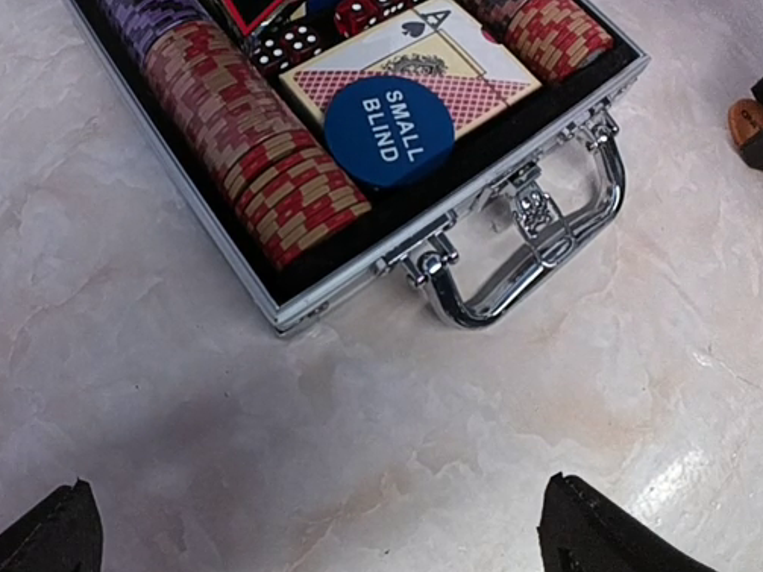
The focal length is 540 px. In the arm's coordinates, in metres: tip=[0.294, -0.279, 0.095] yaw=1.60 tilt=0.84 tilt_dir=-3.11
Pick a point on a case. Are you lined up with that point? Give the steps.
Case: at (355, 275)
Spot straight below the gripper: (320, 490)
Offset right in the picture ≈ 0.014 m
Offset up in the picture ≈ 0.069 m
Picture right, in the arm's axes = (cos(yaw), sin(yaw)) = (cos(1.60), sin(1.60)) = (-0.029, 1.000)
Picture up, in the arm's axes = (-sin(yaw), cos(yaw)) = (-1.000, -0.029)
Move = offset right × picture right + offset up × picture up = 0.014 × (-0.029, 1.000) + 0.069 × (-1.000, -0.029) = (-0.069, 0.012) m
Target = tip + move = (0.294, -0.279) + (-0.069, 0.012) = (0.225, -0.267) m
Distance to move = √((-0.069)² + 0.012²) = 0.070 m
Lined up (within 0.02 m)? 0.070 ≥ 0.02, so no
